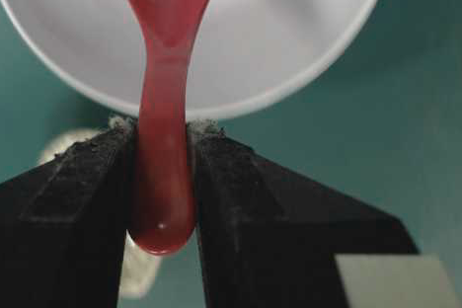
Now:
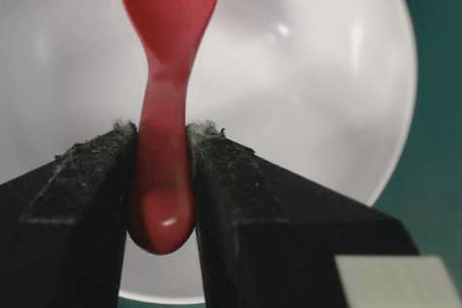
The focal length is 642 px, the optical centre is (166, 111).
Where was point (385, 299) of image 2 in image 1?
on the gripper
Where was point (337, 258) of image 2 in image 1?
on the gripper
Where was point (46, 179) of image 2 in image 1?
on the gripper
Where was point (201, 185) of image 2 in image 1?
on the gripper
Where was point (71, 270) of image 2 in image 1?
on the gripper
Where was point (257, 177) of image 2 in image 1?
on the gripper
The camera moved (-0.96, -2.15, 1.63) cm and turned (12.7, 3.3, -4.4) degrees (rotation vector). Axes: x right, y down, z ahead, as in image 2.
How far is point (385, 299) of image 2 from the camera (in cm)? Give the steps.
Match in image 1: it moves with the camera, so can't triangulate
Depth ≈ 7.1 cm
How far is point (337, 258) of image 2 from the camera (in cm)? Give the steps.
Match in image 1: it moves with the camera, so can't triangulate
Depth ≈ 7.7 cm
